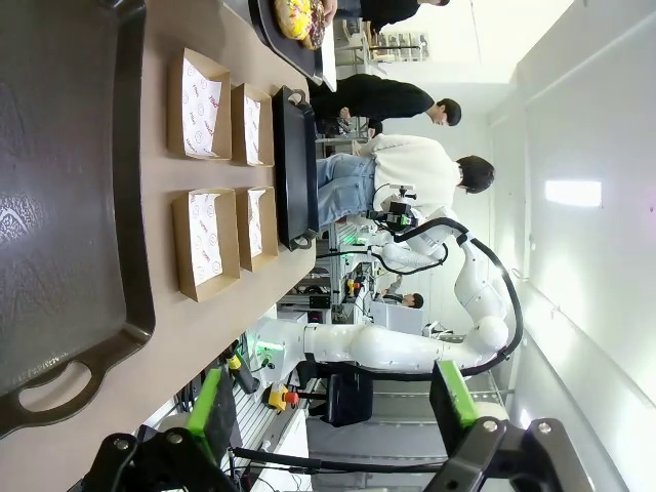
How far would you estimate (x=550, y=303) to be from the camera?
324.3 centimetres

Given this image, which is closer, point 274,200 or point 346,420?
point 274,200

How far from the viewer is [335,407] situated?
135.33 inches

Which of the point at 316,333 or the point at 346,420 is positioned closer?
the point at 316,333

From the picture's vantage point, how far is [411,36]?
395.6 cm

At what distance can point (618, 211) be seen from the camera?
2.183 meters

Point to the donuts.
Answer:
(294,15)

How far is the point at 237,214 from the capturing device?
0.615 m

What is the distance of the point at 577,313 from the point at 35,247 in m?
3.566

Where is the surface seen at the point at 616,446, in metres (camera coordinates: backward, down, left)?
(-1.856, 1.447, -2.142)

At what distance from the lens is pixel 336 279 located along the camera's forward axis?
2.622 meters

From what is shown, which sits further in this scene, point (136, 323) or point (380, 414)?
point (380, 414)

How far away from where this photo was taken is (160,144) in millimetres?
411

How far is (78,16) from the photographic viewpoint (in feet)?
0.808

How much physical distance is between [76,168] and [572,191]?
11.795 ft

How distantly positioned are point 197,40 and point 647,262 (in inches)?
108.58

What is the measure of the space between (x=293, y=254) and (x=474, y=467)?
2.899ft

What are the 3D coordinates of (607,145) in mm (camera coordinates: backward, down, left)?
(-2257, -839, -2211)
